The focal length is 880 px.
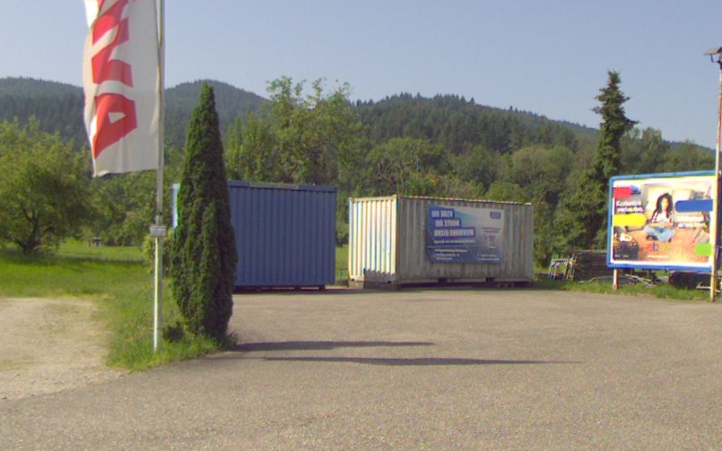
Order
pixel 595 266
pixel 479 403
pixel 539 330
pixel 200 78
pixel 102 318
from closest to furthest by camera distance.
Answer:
pixel 479 403
pixel 200 78
pixel 539 330
pixel 102 318
pixel 595 266

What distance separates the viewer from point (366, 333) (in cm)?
1349

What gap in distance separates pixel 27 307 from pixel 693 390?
15.1 metres

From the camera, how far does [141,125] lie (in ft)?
37.7

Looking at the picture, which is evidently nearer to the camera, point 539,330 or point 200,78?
point 200,78

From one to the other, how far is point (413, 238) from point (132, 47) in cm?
1680

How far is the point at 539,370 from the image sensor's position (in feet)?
35.9

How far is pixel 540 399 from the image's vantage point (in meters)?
9.08

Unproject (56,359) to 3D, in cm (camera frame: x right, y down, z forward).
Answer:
(-400, 170, 1156)

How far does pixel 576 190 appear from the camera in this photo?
3773 cm

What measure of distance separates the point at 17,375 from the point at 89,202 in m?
28.2

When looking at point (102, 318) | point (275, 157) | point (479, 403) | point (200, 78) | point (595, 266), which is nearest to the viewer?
point (479, 403)

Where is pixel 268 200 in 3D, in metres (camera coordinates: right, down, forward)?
(-2.58, -0.67, 24.56)

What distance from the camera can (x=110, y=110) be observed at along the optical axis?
11.2 meters

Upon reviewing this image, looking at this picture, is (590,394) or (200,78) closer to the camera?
(590,394)

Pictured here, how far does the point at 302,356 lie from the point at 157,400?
118 inches

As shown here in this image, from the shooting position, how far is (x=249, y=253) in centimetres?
2419

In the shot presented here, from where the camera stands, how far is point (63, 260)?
118 feet

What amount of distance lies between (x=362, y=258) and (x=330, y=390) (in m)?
18.7

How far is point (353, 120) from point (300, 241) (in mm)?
21872

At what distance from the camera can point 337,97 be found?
4548cm

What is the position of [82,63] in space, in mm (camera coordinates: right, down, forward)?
(-3531, -1969, 11219)

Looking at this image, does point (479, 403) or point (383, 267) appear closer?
point (479, 403)
